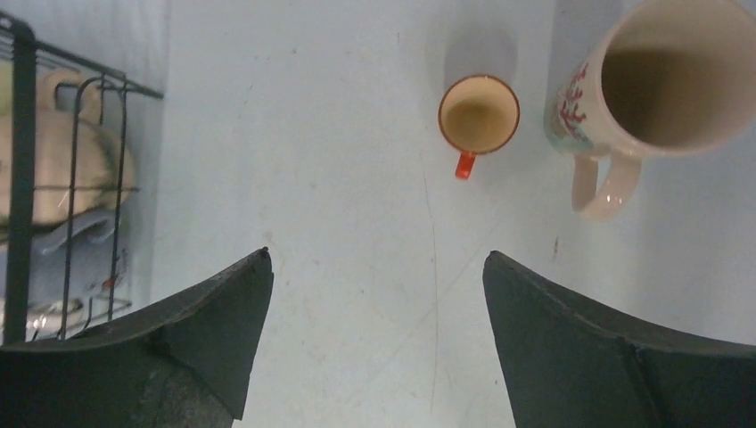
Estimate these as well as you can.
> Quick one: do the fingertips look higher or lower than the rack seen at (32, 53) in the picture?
The fingertips are lower in the picture.
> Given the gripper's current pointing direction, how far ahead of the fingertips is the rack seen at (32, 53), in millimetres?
That'd be 162 mm.
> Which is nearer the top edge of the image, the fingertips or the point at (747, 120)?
The point at (747, 120) is nearer the top of the image than the fingertips.
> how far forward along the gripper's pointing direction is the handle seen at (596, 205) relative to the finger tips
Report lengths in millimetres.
Roughly 78 mm.
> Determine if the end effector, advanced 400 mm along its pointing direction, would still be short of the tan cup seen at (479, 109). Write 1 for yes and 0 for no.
0
